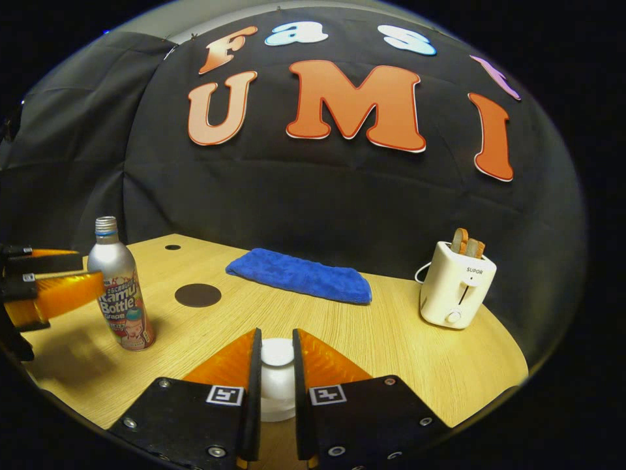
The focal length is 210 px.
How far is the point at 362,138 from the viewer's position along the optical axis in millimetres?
482

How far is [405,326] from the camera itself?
1.147 feet

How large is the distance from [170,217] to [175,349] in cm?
73.9

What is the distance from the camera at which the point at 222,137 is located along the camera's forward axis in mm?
592

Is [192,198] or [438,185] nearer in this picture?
[438,185]

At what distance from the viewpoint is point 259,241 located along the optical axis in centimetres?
65.1

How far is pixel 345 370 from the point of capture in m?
0.09

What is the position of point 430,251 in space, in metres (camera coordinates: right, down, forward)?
(0.334, 0.049, 0.519)

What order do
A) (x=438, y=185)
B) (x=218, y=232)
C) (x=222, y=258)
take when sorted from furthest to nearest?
(x=218, y=232)
(x=222, y=258)
(x=438, y=185)

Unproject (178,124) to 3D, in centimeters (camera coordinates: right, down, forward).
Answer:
(-53.0, -54.0, 62.0)

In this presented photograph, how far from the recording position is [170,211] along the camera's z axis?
73.7 cm

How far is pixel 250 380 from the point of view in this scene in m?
0.07

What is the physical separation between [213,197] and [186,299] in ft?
1.48

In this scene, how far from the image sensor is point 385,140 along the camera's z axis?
1.522ft

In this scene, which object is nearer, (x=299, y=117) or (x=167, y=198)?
(x=299, y=117)

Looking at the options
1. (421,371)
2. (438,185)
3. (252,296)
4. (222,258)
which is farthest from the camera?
(222,258)

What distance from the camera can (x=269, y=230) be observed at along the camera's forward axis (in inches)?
24.86

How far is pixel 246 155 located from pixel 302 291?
0.48m

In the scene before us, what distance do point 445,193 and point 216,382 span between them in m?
0.58

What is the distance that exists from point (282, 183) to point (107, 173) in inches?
34.85

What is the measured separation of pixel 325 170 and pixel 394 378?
0.54 m

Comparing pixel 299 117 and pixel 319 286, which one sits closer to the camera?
pixel 319 286

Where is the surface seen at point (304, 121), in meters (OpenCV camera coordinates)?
(-0.010, -0.364, 0.511)
